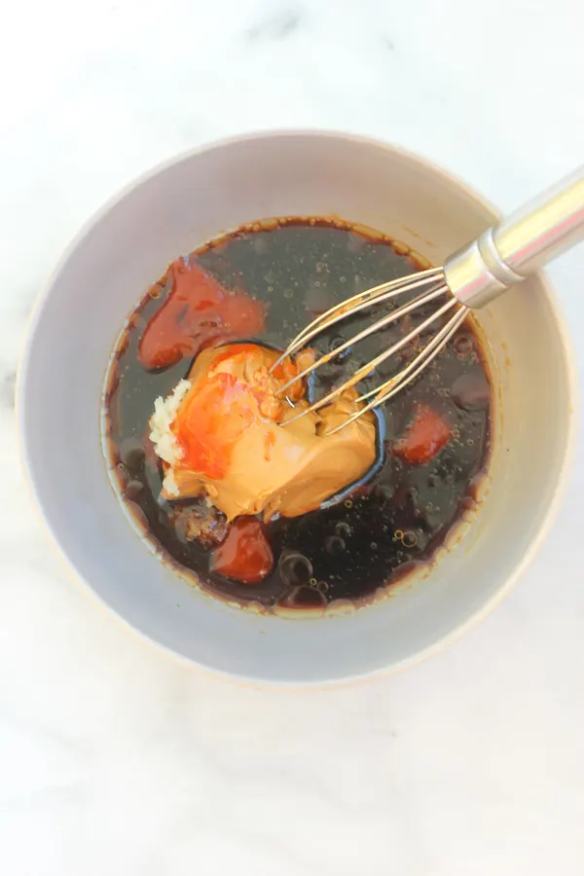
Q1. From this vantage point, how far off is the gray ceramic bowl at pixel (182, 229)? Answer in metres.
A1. 0.283 m

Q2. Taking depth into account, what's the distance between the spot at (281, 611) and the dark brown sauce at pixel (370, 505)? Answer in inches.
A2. 1.6 in

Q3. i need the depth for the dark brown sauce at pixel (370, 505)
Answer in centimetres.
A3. 29.4 cm

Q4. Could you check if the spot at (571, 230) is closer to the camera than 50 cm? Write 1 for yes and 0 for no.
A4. 1

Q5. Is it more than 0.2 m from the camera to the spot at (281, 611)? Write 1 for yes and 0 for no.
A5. 1

